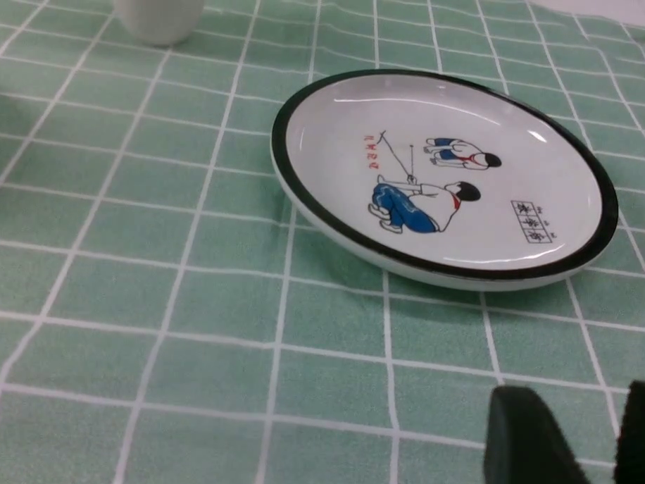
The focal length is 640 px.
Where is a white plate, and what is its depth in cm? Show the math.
Position in the image: (448, 184)
Edges: (274, 124), (611, 237)
Apparent size = sqrt((611 - 274)^2 + (237 - 124)^2) = 355 px
Real size: about 18.8 cm
Distance = focal length * real size / apparent size = 640 * 18.8 / 355 = 33.9 cm
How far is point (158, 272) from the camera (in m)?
0.290
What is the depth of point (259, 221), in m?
0.326
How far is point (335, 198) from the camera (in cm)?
33.9
